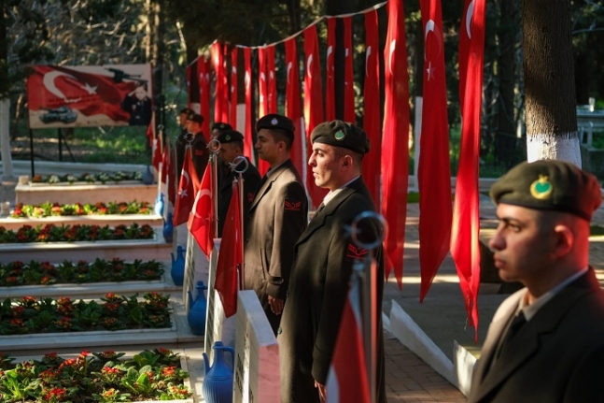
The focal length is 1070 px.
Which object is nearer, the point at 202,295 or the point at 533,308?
the point at 533,308

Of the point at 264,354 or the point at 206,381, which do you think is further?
the point at 206,381

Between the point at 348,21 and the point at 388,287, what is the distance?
3.05m

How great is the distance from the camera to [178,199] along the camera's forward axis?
1140 centimetres

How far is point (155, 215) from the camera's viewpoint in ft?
55.0

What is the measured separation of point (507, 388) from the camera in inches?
108

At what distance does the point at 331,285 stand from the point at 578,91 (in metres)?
26.9

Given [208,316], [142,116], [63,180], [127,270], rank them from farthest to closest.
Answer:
[142,116]
[63,180]
[127,270]
[208,316]

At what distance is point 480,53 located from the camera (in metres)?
6.79

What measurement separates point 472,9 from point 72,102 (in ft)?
62.6

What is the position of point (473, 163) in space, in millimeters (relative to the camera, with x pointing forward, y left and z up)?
(6863, -1102, 245)

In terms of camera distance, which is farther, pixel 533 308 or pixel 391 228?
pixel 391 228

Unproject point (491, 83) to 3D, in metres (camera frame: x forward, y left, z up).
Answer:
(44.06, -7.80, 4.84)

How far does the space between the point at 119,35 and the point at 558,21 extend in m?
37.4

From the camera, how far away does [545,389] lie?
2.65 meters

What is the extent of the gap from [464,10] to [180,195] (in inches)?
199

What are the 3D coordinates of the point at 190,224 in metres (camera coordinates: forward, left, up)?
(9.16, 0.95, -0.20)

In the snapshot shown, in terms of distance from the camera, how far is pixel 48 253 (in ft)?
46.6

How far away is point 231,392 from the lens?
20.2 ft

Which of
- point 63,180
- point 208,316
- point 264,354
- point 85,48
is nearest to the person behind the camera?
point 264,354

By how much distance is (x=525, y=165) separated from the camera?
2.80 m

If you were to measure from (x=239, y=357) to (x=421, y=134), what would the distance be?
3.25 m

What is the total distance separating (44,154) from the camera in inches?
1494
